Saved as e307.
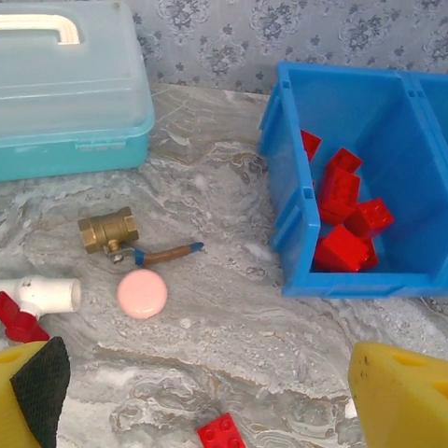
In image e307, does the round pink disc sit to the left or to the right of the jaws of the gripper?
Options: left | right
left
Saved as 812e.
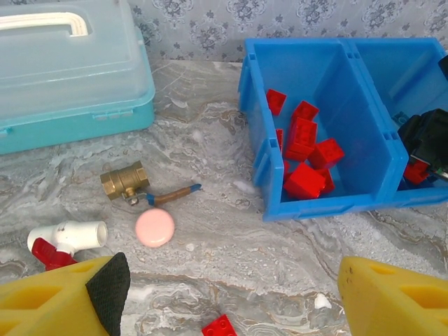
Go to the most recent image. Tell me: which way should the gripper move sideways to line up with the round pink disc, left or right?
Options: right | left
left
